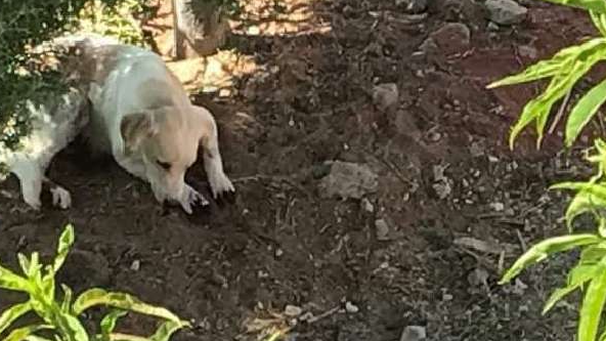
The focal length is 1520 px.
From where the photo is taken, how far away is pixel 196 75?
181 inches

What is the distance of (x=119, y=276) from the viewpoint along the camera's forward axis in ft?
12.5

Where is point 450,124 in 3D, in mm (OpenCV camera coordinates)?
(424, -132, 4337)

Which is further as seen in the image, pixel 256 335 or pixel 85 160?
pixel 85 160

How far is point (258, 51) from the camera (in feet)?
15.2

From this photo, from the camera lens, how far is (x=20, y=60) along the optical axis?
9.81 feet

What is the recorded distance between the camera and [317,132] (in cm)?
426

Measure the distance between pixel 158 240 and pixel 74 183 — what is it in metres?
0.42

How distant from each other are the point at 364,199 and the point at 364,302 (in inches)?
14.3

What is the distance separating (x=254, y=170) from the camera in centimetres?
419

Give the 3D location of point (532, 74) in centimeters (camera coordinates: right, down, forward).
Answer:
(22, -9, 146)

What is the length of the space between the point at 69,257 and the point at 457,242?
1.00 m

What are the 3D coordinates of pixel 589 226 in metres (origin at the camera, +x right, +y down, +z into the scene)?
(0.75, 0.15, 3.94)

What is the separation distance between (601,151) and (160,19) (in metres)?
3.35

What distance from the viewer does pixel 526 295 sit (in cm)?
378

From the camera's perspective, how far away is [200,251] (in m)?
3.89

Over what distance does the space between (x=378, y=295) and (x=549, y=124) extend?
885 millimetres

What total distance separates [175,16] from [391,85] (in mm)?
680

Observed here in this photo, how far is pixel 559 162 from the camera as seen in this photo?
4.21 metres

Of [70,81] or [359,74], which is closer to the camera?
[70,81]

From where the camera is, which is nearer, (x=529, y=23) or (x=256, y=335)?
(x=256, y=335)
